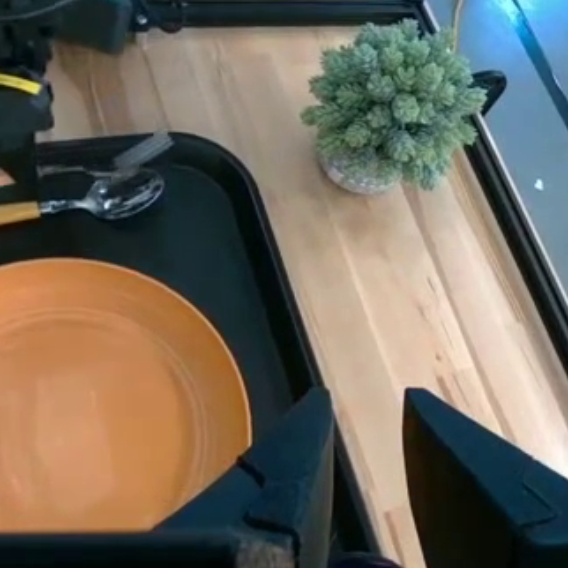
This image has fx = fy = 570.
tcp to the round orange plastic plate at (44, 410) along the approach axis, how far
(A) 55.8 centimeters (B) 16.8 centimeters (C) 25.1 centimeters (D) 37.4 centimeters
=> (C) 25.1 centimeters
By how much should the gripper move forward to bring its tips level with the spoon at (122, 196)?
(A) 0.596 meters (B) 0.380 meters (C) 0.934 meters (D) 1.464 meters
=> (B) 0.380 meters
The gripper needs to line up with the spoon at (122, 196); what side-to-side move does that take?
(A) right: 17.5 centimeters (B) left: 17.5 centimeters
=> (B) left: 17.5 centimeters
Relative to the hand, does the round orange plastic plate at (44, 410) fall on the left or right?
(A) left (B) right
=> (A) left
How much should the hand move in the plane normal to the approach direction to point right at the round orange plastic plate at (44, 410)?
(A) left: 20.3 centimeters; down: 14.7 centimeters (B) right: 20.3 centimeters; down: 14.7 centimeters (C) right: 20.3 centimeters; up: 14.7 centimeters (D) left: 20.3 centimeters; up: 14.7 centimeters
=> (A) left: 20.3 centimeters; down: 14.7 centimeters
